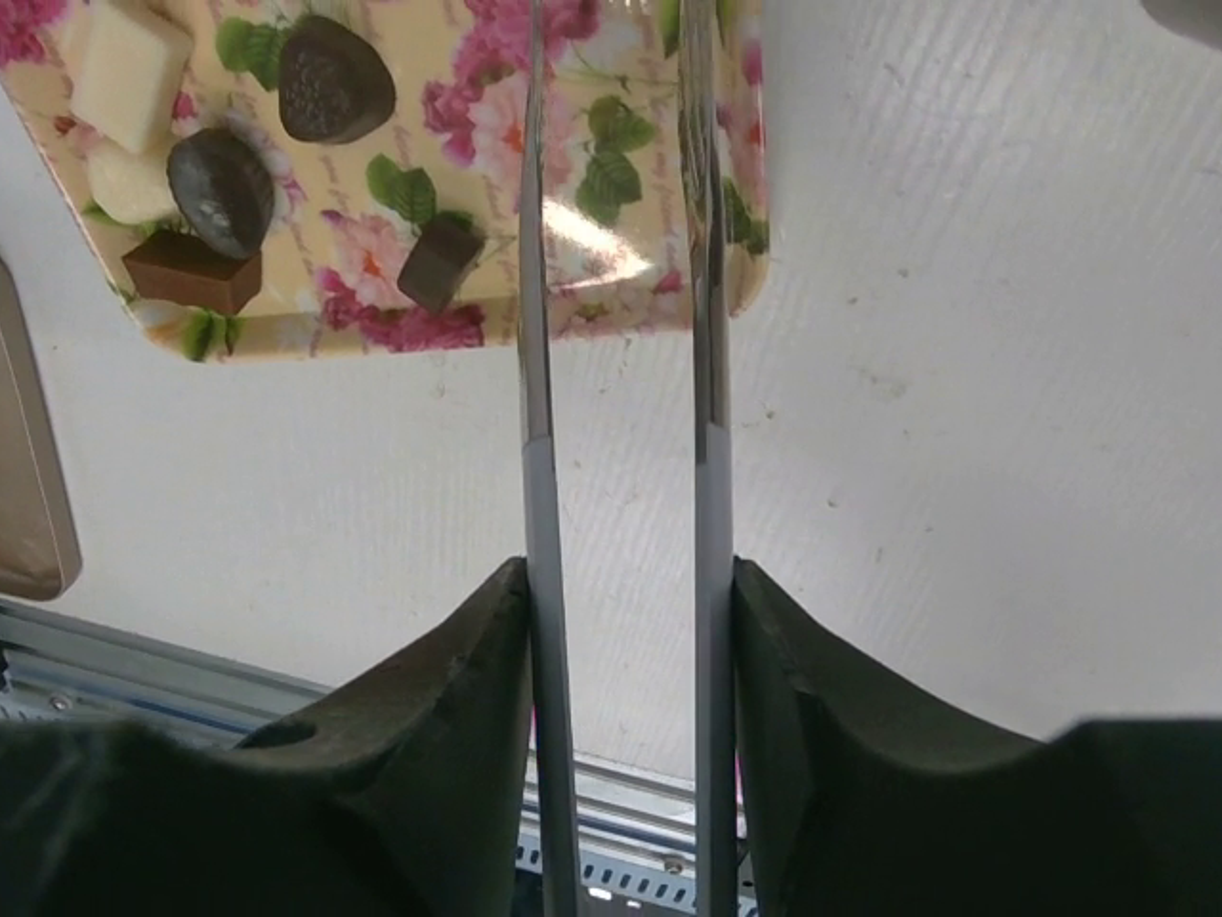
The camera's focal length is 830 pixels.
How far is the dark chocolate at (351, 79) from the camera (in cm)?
21.3
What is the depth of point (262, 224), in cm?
24.6
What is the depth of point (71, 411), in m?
0.32
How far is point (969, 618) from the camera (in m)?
0.32
